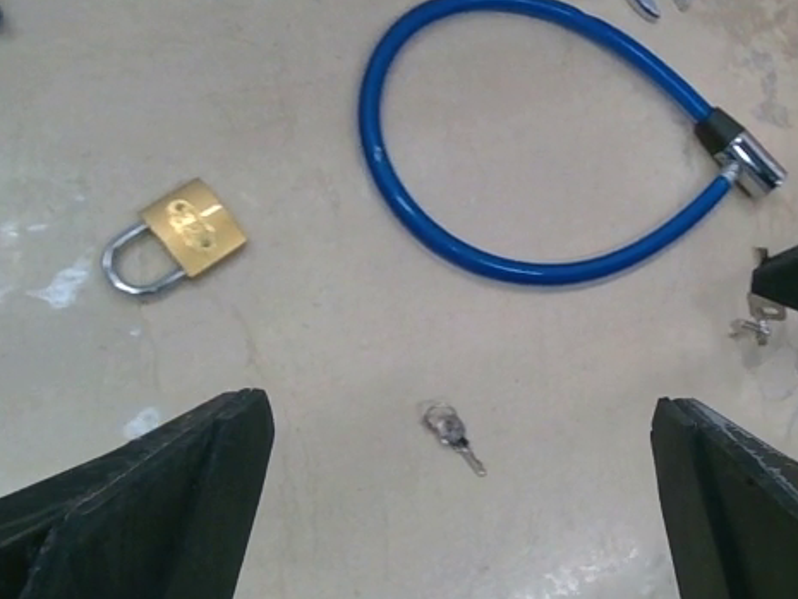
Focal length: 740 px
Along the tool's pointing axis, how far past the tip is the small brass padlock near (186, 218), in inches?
6.2 in along the approach axis.
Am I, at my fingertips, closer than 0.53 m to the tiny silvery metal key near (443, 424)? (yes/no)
Yes.
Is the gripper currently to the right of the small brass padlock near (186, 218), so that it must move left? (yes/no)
Yes.
